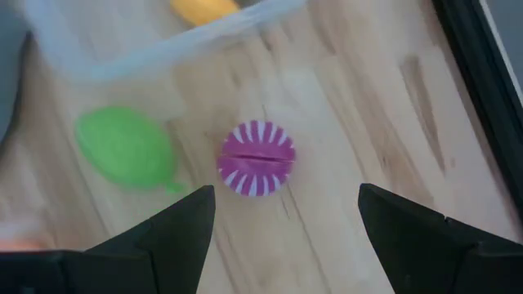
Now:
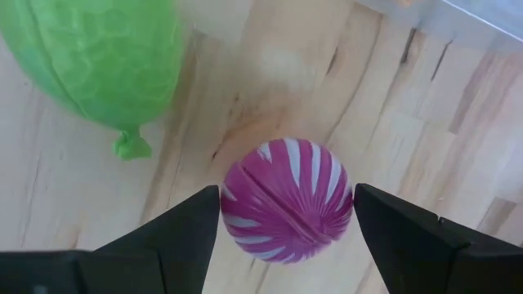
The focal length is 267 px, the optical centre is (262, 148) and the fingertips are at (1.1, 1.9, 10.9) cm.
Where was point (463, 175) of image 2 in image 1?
[364, 70]
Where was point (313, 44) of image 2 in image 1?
[219, 81]
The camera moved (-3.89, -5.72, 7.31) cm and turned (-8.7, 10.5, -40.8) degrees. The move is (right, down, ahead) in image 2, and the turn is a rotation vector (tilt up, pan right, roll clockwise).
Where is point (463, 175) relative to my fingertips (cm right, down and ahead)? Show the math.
In image 1: (364, 70)
Lens distortion: small
Corrected for the turn = (364, 70) rotated by (8.7, -10.5, 40.8) degrees = (355, 102)
Disparity in x = 355 - 463 = -108 px
Pixels from centre = 355 - 262 = 93 px
Depth = (focal length * move right - pixels from centre * move ahead) / disparity = (267 * (-3.89) - 93 * 7.31) / (-108) = (-1038.63 - 679.83) / (-108) = -1718.46 / (-108) = 15.9 cm
Right of the camera: about 12.2 cm
Down from the camera: about 1.6 cm
Offset = (right, down, depth) - fingertips = (12.2, 1.6, 15.9) - (1.1, 1.9, 10.9) = (11.1, -0.3, 5.0) cm
Would closing now pinch that exact spot? no
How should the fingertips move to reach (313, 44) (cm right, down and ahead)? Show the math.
In image 1: (219, 81)
Lens distortion: small
Corrected for the turn = (219, 81) rotated by (8.7, -10.5, 40.8) degrees = (242, 6)
Disparity in x = 242 - 313 = -71 px
Pixels from centre = 242 - 262 = -20 px
Depth = (focal length * move right - pixels from centre * move ahead) / disparity = (267 * (-3.89) - (-20) * 7.31) / (-71) = (-1038.63 - (-146.2)) / (-71) = -892.43 / (-71) = 12.6 cm
Right of the camera = (x - centre x) * depth / focal length = (313 - 262) * 12.6 / 267 = 2.4 cm
Down from the camera = (y - centre y) * depth / focal length = (44 - 148) * 12.6 / 267 = -4.9 cm
Offset = (right, down, depth) - fingertips = (2.4, -4.9, 12.6) - (1.1, 1.9, 10.9) = (1.3, -6.8, 1.7) cm
Would closing now pinch that exact spot? no
